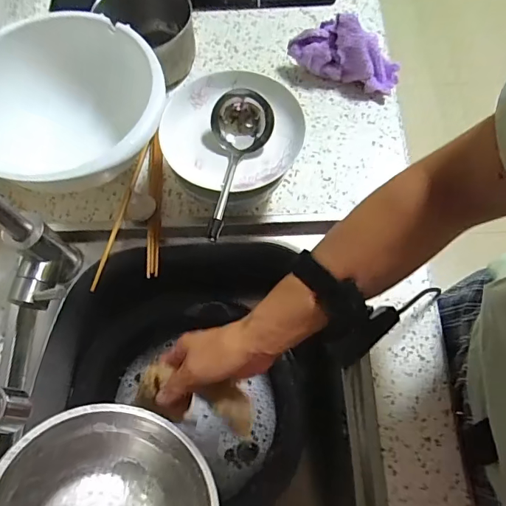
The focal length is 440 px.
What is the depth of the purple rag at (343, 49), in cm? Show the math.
Endpoints: (320, 23), (390, 93)
Actual size: about 14.1 cm
Apparent size = sqrt((390 - 320)^2 + (93 - 23)^2) = 99 px
Depth = focal length * actual size / apparent size = 440 * 14.1 / 99 = 62.7 cm
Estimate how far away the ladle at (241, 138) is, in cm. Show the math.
Endpoints: (221, 95), (217, 238)
Actual size: about 16.1 cm
Apparent size = sqrt((221 - 217)^2 + (238 - 95)^2) = 143 px
Depth = focal length * actual size / apparent size = 440 * 16.1 / 143 = 49.5 cm
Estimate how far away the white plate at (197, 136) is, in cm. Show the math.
Endpoints: (158, 132), (305, 132)
Actual size: about 17.6 cm
Apparent size = 305 - 158 = 147 px
Depth = focal length * actual size / apparent size = 440 * 17.6 / 147 = 52.7 cm
